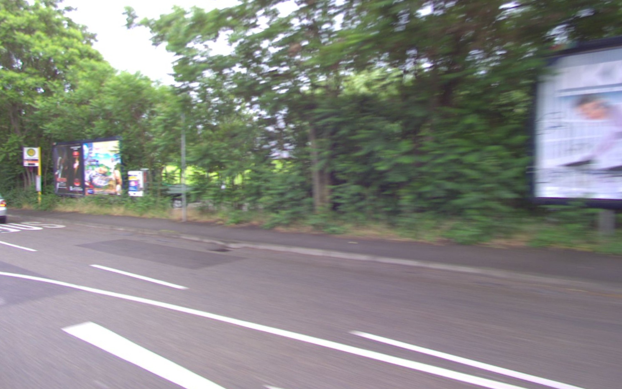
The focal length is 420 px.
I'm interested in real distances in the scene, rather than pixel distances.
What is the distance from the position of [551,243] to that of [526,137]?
2077mm

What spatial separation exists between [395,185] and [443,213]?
1457 millimetres

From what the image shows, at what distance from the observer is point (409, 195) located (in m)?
9.36

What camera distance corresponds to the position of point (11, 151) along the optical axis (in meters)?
21.3

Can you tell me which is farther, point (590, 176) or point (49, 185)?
point (49, 185)

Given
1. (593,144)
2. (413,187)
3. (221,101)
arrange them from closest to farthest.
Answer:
(593,144)
(413,187)
(221,101)

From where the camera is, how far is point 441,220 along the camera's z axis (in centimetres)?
921

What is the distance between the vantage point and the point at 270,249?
9327 mm

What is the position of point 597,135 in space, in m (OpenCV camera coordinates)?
(4.93, -1.00, 7.57)

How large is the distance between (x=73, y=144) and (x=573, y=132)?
85.2 ft

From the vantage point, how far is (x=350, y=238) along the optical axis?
9847 mm

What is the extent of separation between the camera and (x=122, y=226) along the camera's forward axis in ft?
48.4

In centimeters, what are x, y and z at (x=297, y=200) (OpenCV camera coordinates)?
(-36, 14, 1100)

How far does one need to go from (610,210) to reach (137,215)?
14.5 meters

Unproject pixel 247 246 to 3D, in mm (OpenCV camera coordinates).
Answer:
(-1512, 1214, 9885)

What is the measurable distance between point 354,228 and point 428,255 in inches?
93.3

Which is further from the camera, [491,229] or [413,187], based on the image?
[413,187]

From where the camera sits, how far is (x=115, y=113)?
18003 mm

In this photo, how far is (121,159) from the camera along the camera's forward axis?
1693 centimetres

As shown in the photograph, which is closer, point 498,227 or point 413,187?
point 498,227

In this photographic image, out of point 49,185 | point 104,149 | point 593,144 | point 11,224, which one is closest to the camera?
point 593,144

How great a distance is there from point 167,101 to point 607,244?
13575mm

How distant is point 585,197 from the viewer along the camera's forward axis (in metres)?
7.74
